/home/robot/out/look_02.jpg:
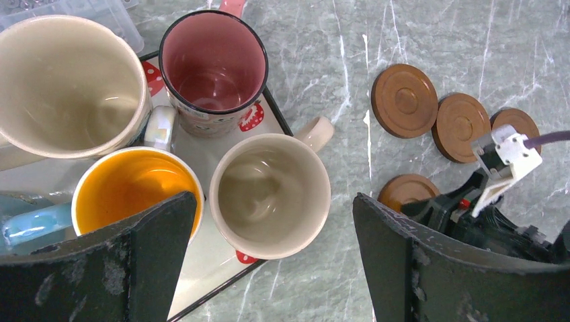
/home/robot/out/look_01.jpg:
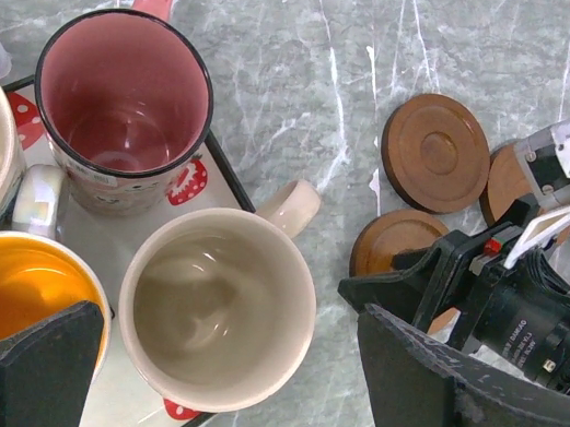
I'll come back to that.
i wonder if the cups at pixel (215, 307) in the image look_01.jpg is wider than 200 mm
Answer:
nope
